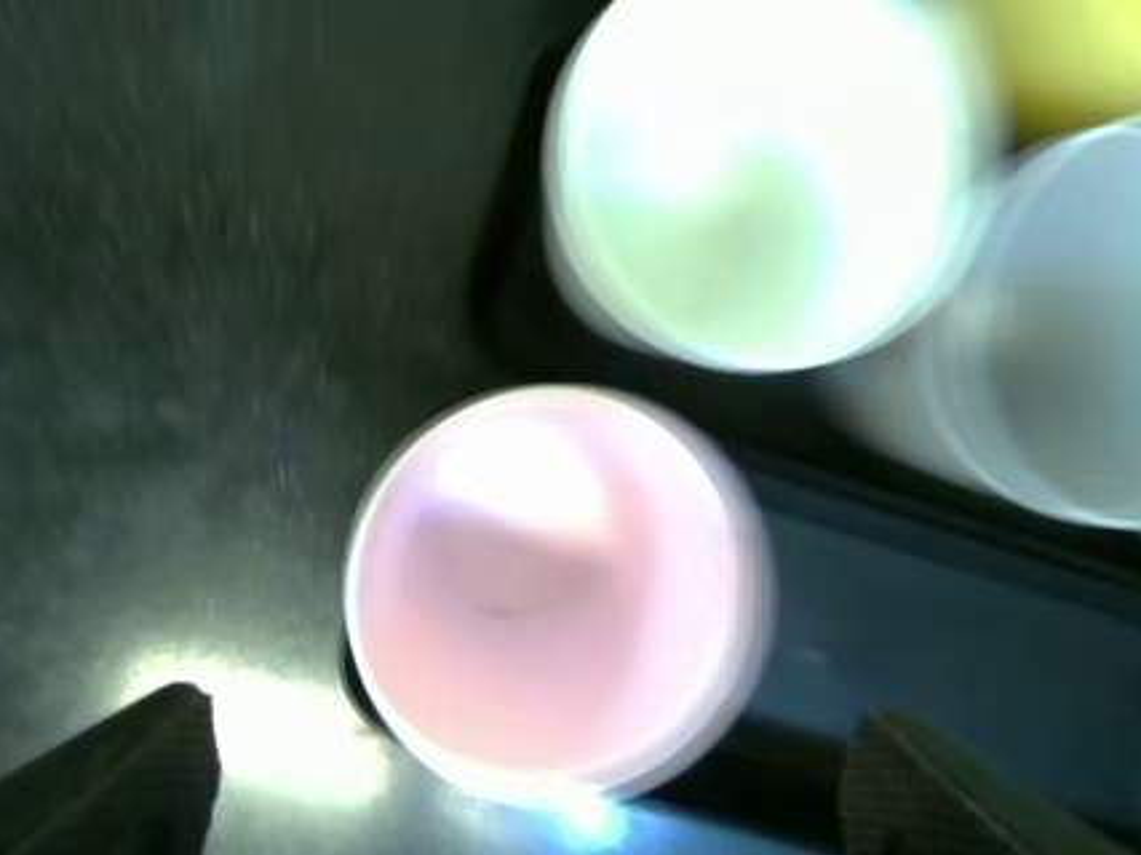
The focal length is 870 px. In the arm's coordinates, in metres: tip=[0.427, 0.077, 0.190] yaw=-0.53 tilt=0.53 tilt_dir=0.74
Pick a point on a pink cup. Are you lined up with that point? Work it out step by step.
Pink cup: pixel (543, 704)
Going straight down, the gripper lands at: (445, 669)
Error right in the image ≈ 0.021 m
Error up in the image ≈ -0.008 m
Image right, in the arm's axes = (cos(yaw), sin(yaw)) = (cos(-0.53), sin(-0.53)) = (0.863, -0.506)
Image up, in the arm's axes = (-sin(yaw), cos(yaw)) = (0.506, 0.863)
Move = error right * image right + error up * image up = 0.021 * (0.863, -0.506) + (-0.008) * (0.506, 0.863) = (0.014, -0.018) m
Target = tip + move = (0.427, 0.077) + (0.014, -0.018) = (0.441, 0.059) m
Distance to move = sqrt(0.014^2 + (-0.018)^2) = 0.023 m
Lined up (within 0.02 m)? 0.023 >= 0.02, so no
